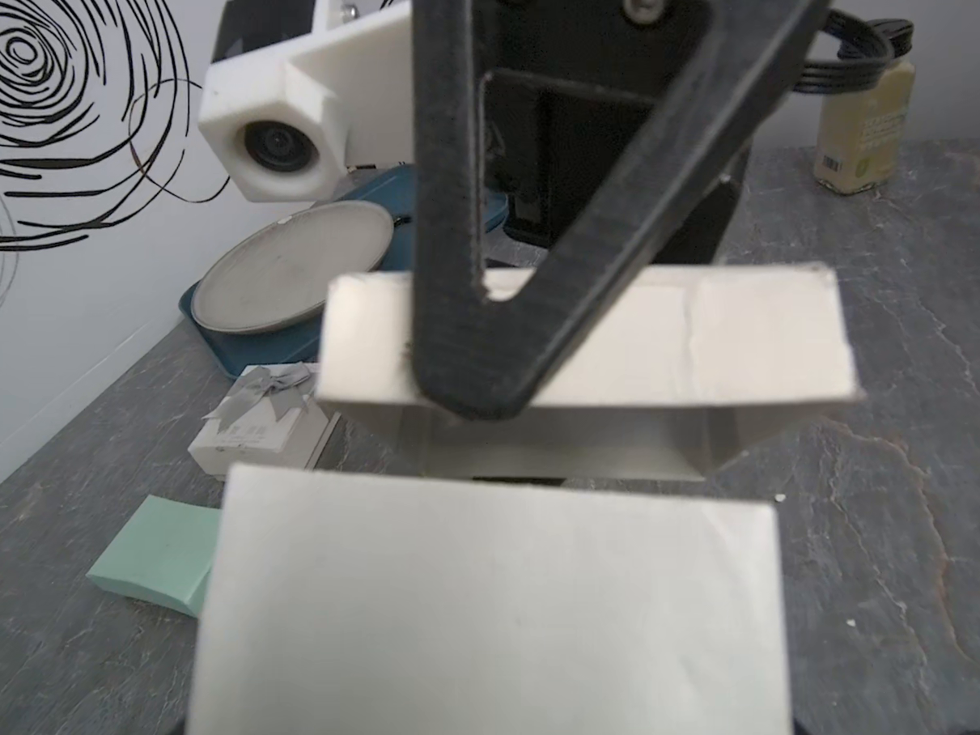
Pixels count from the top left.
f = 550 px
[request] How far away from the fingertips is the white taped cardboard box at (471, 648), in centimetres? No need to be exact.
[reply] 3 cm
